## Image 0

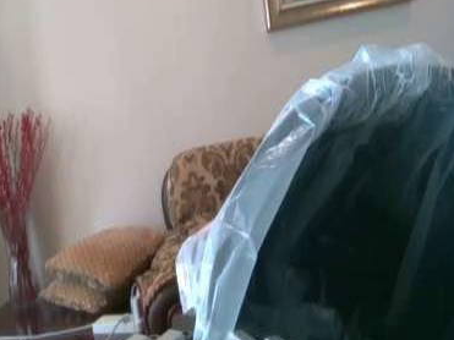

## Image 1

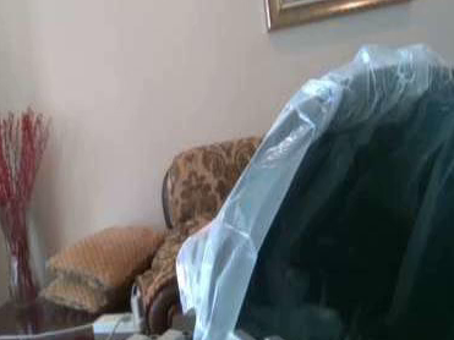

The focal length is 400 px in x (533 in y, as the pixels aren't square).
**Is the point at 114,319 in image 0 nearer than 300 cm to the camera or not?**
yep

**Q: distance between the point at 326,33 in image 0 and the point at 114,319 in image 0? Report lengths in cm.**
about 160 cm

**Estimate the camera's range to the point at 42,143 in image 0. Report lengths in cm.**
about 206 cm

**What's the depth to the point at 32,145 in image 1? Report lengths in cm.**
about 198 cm

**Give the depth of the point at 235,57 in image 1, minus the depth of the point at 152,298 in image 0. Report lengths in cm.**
93 cm

